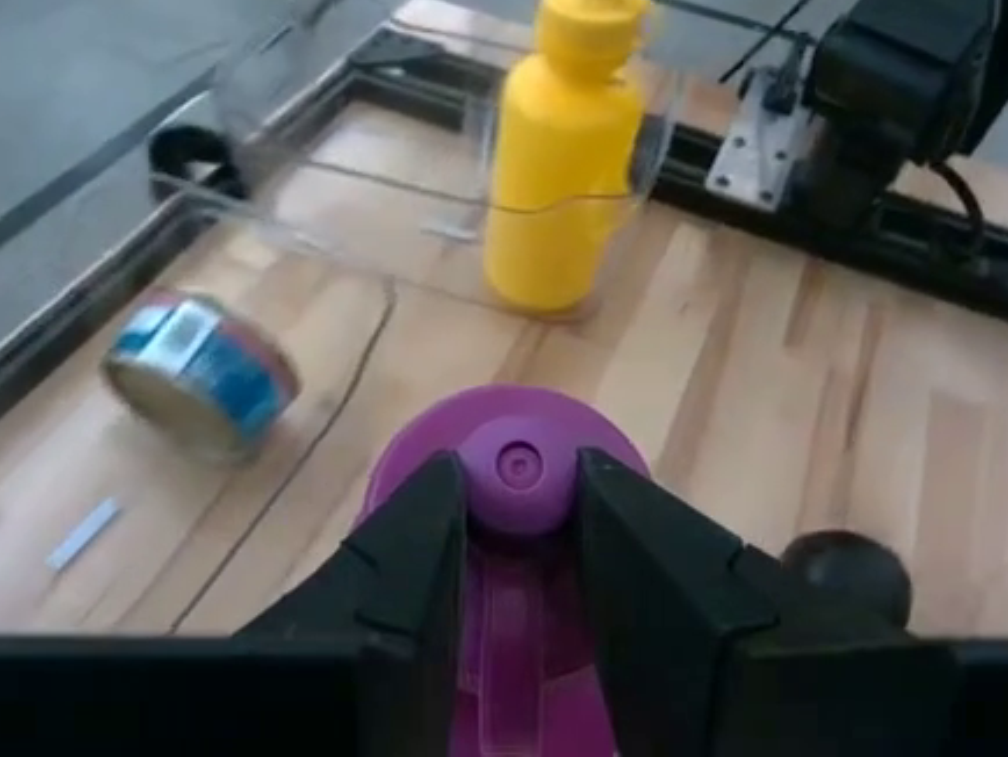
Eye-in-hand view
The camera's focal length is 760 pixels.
Measured across, the can at (200, 372) comes to 0.08 m.
The depth at the purple bottle at (530, 709) is 0.10 m.
Seen from the camera, the can at (200, 372) lies at a depth of 0.32 m.
